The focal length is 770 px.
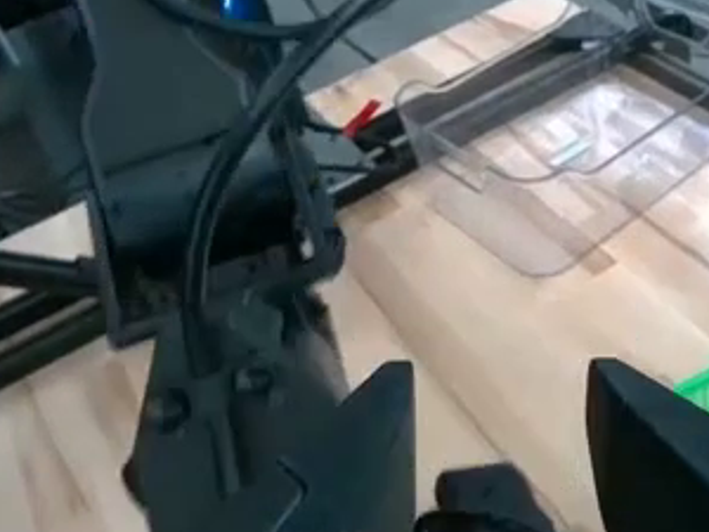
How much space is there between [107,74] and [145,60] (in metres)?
0.014

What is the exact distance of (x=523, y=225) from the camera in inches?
24.21

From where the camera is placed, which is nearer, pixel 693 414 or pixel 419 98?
pixel 693 414

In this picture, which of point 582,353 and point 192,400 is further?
point 582,353

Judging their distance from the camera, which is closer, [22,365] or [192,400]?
[192,400]

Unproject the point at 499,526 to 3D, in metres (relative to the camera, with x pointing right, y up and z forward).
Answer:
(0.059, -0.105, 0.306)

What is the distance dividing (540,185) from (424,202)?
0.100 meters

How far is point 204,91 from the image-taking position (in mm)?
280

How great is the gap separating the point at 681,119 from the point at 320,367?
0.541 m

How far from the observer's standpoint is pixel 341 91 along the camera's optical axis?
814mm

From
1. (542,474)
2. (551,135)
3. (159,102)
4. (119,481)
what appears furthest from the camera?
(551,135)

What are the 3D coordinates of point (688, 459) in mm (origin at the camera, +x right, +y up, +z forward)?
(32, -19, 71)

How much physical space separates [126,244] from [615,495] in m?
0.217

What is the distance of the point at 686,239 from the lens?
0.564 m

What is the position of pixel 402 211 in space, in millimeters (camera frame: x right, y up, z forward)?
(44, 47, 664)

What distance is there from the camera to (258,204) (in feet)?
0.906

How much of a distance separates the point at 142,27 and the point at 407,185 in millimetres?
419

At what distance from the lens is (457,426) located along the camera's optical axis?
502 mm

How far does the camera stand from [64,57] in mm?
2253

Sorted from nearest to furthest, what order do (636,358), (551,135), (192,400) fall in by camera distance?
(192,400)
(636,358)
(551,135)

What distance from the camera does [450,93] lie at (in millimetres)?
722

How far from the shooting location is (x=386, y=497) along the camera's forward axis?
0.075m
